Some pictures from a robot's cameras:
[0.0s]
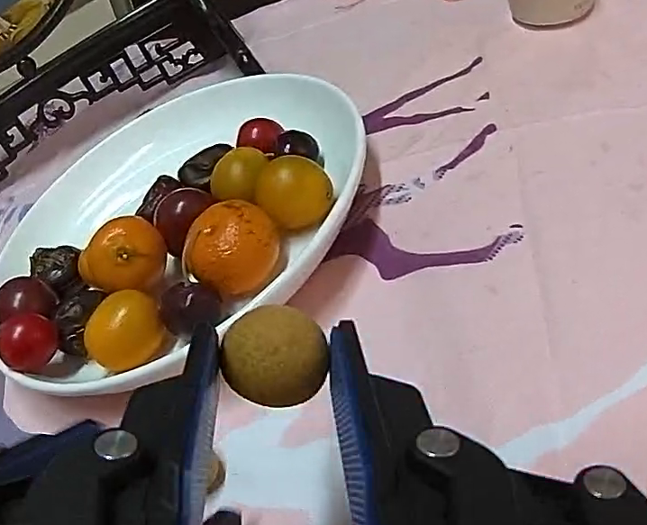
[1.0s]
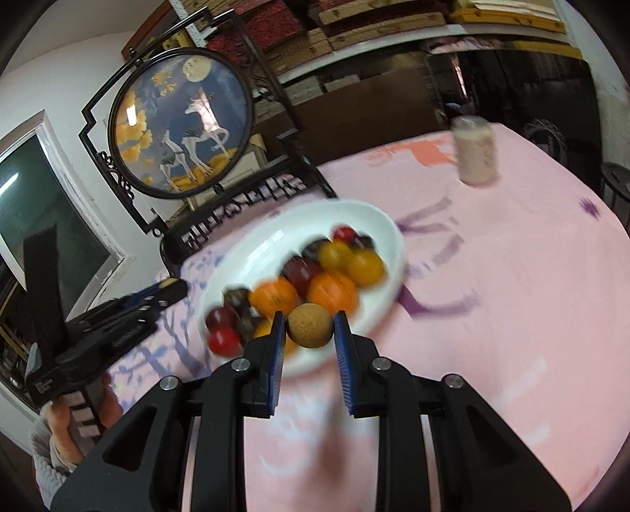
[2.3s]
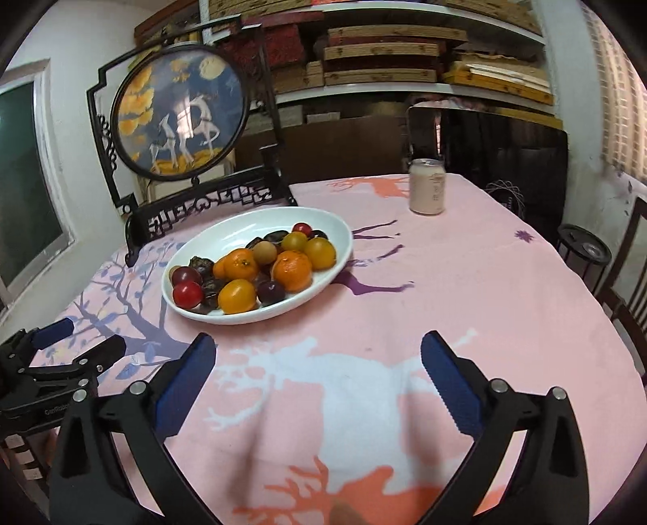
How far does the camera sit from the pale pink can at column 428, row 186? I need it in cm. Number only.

36.8

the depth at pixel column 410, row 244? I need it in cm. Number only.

32.0

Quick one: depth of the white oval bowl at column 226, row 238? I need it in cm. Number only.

38.9

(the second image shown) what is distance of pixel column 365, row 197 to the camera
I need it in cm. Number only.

37.7

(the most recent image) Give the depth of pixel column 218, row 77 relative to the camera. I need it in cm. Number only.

36.5

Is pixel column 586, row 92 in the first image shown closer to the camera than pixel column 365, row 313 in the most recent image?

No.

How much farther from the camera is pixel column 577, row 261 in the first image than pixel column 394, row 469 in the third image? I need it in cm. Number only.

9.6

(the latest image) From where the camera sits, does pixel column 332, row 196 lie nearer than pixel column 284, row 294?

No.

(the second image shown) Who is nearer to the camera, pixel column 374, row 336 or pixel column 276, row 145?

pixel column 374, row 336

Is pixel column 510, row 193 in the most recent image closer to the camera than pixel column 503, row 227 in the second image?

No.

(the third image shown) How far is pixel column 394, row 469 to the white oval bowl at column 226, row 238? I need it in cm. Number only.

38.3

